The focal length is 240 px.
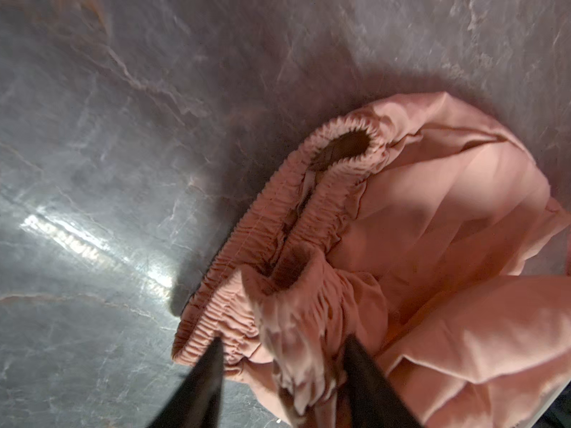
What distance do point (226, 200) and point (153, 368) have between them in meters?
0.127

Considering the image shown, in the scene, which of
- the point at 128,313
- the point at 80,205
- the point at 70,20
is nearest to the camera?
the point at 70,20

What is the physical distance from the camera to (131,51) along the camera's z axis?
0.106m

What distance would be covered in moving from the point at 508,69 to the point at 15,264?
384 mm

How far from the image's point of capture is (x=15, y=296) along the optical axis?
121 millimetres

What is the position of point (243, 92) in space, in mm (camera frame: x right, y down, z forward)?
(-23, -63, 132)

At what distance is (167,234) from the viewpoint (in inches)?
5.60

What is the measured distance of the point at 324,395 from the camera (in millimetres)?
84

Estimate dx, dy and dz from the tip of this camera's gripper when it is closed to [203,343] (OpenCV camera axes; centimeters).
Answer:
(-4.5, 1.8, 4.2)

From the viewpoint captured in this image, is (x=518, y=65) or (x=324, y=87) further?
(x=518, y=65)

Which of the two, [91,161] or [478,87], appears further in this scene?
[478,87]

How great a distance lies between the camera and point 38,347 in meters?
0.134

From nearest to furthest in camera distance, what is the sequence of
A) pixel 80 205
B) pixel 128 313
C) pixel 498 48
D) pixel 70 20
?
pixel 70 20, pixel 80 205, pixel 128 313, pixel 498 48

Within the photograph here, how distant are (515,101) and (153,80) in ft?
1.090

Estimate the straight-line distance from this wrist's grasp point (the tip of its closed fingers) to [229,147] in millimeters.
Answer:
102

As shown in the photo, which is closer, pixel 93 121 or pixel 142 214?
pixel 93 121

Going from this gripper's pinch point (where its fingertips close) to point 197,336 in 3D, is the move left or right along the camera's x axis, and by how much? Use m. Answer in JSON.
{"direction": "left", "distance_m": 0.048}

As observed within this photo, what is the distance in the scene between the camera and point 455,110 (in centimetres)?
17.2

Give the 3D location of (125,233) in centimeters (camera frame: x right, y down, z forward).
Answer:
(-8.8, 1.0, 13.2)

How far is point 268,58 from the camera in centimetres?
13.2

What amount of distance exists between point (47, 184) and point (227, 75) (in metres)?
0.098

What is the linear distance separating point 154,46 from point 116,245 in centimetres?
9.7

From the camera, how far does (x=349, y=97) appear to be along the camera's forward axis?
0.162 metres

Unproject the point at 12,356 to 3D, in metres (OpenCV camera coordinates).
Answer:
(-0.148, 0.072, 0.130)

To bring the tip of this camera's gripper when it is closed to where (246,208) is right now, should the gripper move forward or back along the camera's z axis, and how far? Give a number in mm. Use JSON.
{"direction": "forward", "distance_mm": 64}

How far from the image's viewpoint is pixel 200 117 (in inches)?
5.02

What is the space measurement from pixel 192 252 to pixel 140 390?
0.356ft
